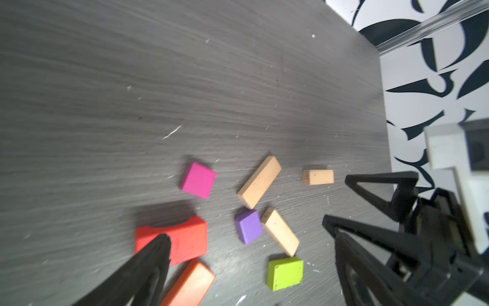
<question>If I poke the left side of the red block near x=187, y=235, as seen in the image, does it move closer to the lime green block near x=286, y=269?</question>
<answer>yes</answer>
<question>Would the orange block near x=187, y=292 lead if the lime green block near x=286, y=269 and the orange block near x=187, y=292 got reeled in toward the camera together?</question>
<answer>yes</answer>
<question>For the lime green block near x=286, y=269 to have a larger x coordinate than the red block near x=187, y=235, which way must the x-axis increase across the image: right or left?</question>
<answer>right</answer>
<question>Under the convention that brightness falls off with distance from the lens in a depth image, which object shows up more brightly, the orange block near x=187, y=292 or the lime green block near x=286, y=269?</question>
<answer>the orange block</answer>
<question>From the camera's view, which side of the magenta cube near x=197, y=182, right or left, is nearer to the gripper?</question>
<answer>right</answer>
